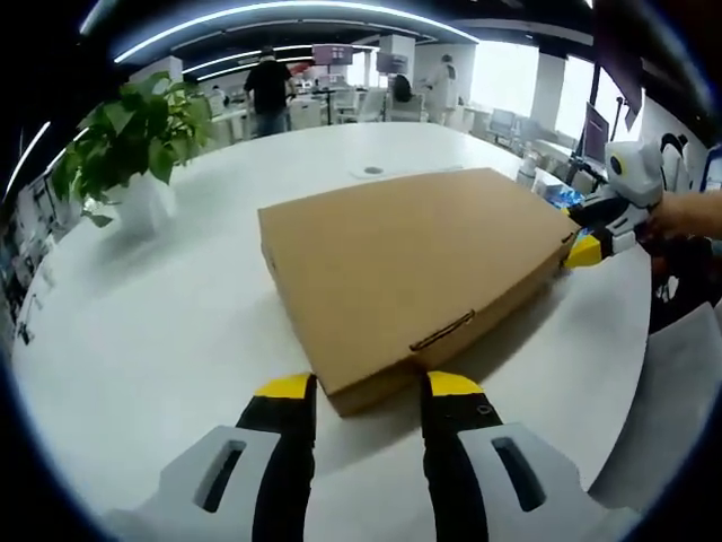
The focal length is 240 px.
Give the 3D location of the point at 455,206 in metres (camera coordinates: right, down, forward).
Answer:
(0.071, -0.052, 0.184)

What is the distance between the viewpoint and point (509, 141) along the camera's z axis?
3450 mm

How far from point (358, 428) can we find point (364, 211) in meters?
0.157

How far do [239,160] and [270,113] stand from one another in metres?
2.107

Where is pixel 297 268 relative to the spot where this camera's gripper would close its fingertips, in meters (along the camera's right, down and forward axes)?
(-0.038, -0.051, 0.005)

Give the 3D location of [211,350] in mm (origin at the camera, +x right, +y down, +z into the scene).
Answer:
(-147, 76, 177)

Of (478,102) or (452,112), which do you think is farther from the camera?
(478,102)

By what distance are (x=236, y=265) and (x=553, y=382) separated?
369 mm

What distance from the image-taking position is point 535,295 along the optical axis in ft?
0.773

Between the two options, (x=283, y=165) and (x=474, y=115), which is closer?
(x=283, y=165)

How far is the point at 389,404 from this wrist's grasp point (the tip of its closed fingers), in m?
0.061

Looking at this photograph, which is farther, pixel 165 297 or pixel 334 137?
pixel 334 137

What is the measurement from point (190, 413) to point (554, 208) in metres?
0.424

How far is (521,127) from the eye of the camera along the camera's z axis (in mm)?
3115

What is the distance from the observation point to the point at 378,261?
5.23 inches

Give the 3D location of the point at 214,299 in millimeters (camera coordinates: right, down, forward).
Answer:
(-169, 34, 219)

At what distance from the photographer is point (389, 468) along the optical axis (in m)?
0.121

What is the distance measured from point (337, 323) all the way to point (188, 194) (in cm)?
55.1

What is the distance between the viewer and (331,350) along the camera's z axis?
0.096 metres

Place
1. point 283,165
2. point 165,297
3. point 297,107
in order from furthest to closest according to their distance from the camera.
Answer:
point 297,107
point 283,165
point 165,297

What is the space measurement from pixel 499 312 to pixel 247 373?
0.197 meters

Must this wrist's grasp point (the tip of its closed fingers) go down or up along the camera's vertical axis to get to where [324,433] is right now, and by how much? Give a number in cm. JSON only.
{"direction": "down", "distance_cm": 6.6}

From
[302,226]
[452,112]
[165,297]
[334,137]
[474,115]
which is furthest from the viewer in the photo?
[474,115]

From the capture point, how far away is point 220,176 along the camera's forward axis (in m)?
0.481

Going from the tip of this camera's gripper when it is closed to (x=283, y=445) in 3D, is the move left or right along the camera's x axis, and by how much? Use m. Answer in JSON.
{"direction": "left", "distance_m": 0.023}

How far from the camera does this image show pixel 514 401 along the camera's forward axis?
151mm

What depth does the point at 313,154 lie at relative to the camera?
564 mm
